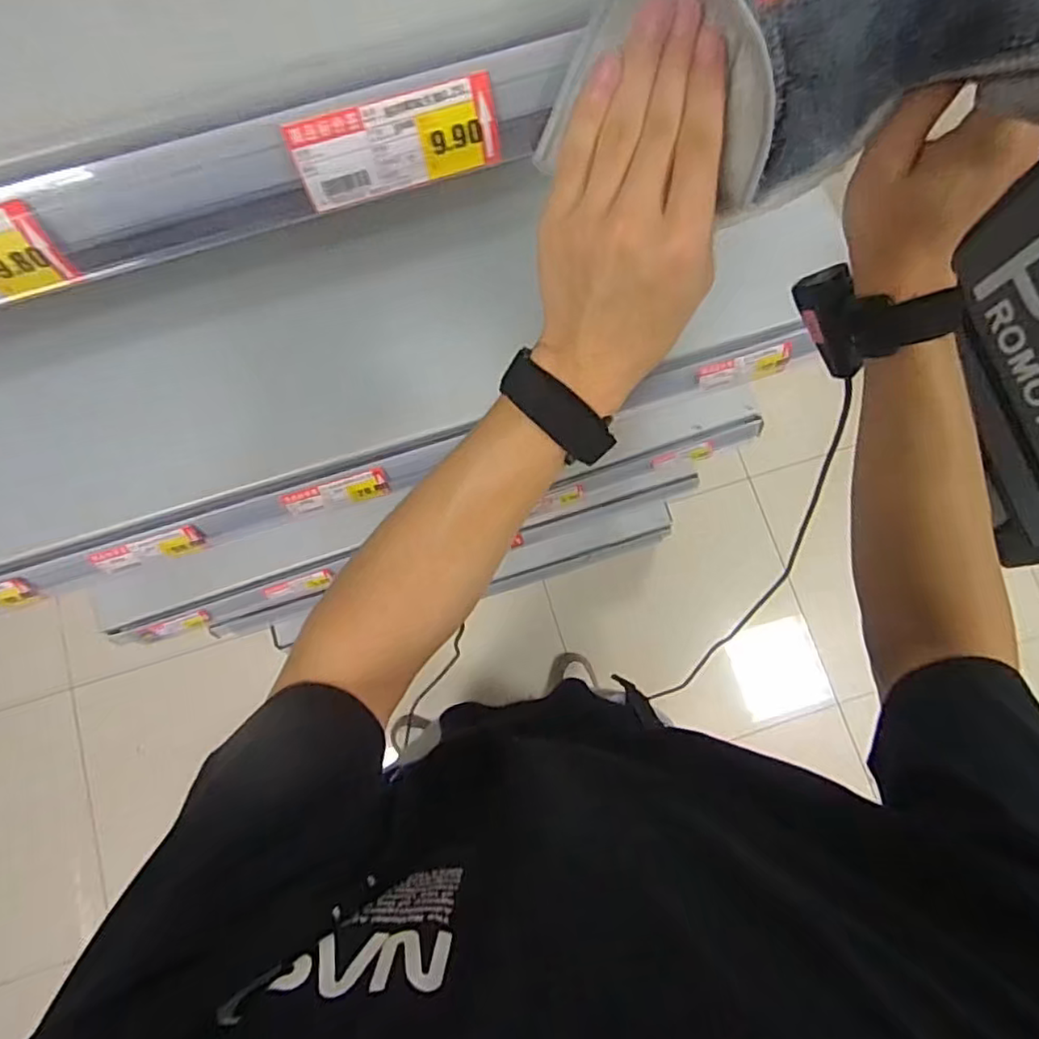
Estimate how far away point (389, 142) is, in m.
0.275
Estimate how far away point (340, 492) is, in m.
0.545
